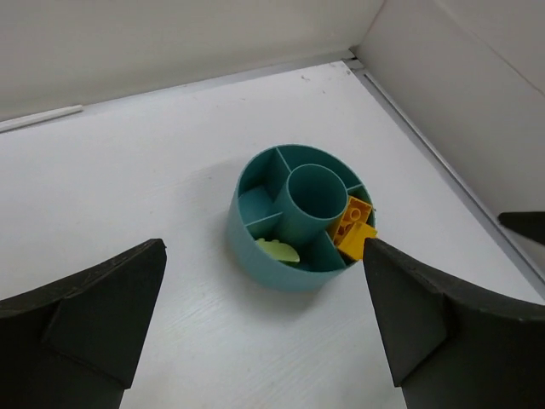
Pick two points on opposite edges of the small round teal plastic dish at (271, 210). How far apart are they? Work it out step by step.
Real size ≈ 16.2 cm
Edge pixels: (276, 289), (317, 149)
Size in pixels = √((317 − 276)² + (289 − 149)²) = 146 px
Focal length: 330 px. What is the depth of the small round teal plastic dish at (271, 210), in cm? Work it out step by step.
Depth = focal length × real size ÷ size in pixels = 330 × 16.2 ÷ 146 = 36.6 cm
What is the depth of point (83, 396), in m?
0.09
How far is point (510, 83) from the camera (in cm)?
50.0
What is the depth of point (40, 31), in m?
0.36
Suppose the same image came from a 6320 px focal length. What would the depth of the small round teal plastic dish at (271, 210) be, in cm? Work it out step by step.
Depth = focal length × real size ÷ size in pixels = 6320 × 16.2 ÷ 146 = 701.3 cm
